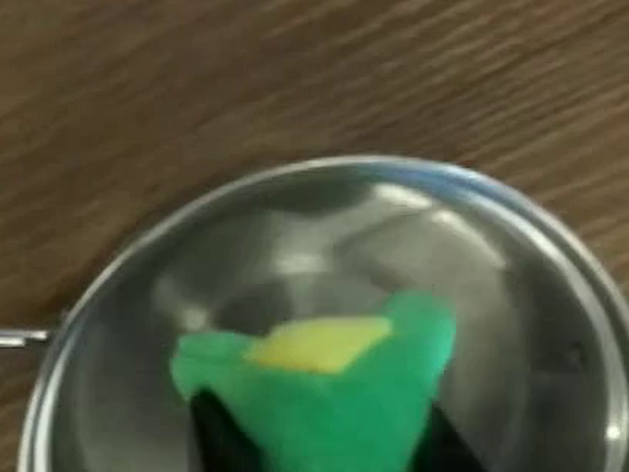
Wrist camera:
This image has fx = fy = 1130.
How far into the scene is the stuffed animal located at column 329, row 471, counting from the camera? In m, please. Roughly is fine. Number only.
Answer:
0.15
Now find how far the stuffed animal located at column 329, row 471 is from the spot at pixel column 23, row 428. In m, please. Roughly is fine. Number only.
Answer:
0.08
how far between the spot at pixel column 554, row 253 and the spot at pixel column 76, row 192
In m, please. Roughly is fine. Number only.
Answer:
0.09
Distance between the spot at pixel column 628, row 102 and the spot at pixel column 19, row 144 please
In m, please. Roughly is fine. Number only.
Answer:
0.11
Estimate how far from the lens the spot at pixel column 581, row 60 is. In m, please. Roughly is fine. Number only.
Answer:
0.21
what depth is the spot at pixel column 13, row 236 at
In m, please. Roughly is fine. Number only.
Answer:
0.20
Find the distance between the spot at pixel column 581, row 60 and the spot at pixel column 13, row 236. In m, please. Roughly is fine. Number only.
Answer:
0.10
